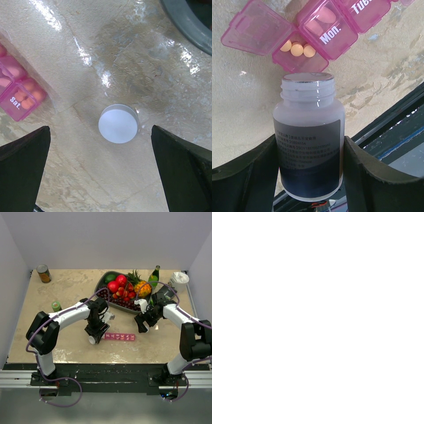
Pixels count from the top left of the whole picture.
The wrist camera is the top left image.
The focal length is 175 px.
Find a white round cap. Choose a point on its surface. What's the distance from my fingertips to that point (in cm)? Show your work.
Where the fingertips would meet: at (100, 129), depth ≈ 14.9 cm
White round cap: at (119, 123), depth ≈ 16.8 cm
Forward = object depth − fingertip depth = 16.8 − 14.9 = 1.9 cm
Right of the fingertips ≈ 1.8 cm
Down from the fingertips ≈ -0.4 cm
Total distance = √(forward² + right² + down²) = √(1.9² + 1.8² + (-0.4)²) = 2.6 cm
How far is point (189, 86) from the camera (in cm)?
15.3
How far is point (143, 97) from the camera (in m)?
0.165
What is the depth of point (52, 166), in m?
0.228
